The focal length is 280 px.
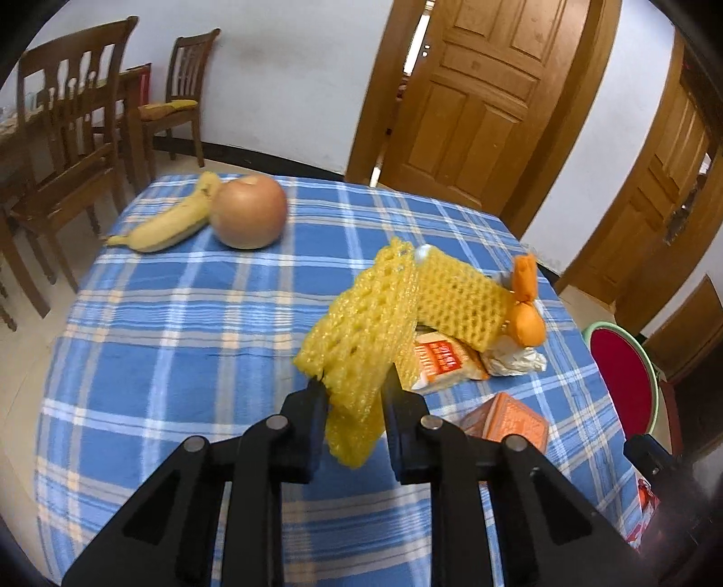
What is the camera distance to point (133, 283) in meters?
0.178

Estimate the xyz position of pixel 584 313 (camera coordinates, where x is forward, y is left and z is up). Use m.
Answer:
(1.345, -1.447, -0.095)

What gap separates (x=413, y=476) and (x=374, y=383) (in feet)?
0.162

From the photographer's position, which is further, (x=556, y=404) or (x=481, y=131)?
(x=481, y=131)

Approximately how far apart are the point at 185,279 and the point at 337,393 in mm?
170

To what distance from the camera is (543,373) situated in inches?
8.71

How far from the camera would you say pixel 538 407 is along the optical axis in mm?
194

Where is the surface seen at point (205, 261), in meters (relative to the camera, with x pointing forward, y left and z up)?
(0.215, 0.133, 0.032)

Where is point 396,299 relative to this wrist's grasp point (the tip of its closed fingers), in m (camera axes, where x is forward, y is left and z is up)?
(0.000, -0.018, 0.034)

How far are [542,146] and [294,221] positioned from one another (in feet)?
4.570

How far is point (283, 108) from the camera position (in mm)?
1171

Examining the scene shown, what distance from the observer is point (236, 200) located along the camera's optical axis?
0.195 m

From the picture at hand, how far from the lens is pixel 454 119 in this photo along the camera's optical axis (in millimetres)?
1217

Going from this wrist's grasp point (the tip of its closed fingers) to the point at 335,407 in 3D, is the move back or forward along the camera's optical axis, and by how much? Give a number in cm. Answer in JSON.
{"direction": "back", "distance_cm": 2.4}

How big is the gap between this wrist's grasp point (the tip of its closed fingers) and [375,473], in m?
0.070

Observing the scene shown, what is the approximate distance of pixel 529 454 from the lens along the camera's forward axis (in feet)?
0.188

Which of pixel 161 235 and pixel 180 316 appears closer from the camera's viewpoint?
pixel 180 316

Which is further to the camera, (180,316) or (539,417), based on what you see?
(180,316)

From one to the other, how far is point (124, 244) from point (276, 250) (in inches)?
6.27

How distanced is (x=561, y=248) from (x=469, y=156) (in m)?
0.715

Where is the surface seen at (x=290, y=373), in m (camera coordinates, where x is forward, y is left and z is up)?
(0.171, 0.044, -0.048)

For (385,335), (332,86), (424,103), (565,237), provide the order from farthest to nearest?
(424,103) > (565,237) > (332,86) > (385,335)

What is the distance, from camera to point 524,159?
114.1 centimetres

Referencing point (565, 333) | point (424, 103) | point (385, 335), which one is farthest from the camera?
point (424, 103)

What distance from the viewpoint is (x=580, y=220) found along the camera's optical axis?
3.408 feet

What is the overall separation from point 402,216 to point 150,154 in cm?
148.9

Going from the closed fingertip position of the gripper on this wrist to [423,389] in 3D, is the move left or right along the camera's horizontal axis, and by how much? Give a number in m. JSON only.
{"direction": "right", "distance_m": 0.043}
